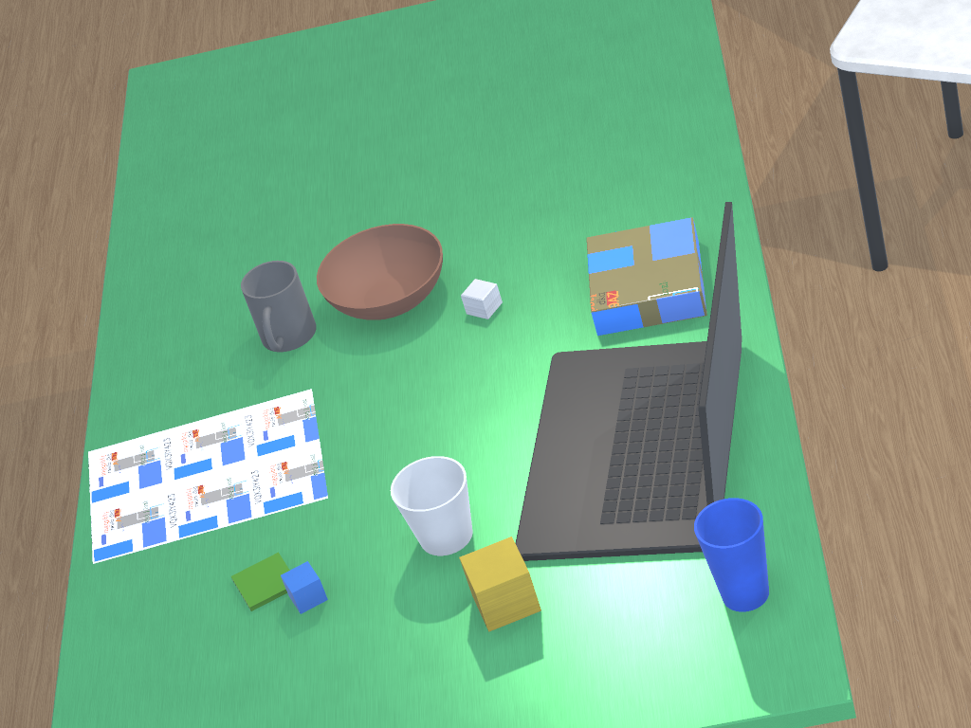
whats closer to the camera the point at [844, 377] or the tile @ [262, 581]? the tile @ [262, 581]
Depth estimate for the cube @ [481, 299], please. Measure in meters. 3.23 m
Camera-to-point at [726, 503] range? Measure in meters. 2.75 m
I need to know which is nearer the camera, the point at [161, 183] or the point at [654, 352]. the point at [654, 352]
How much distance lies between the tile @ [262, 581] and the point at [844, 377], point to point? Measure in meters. 1.54 m
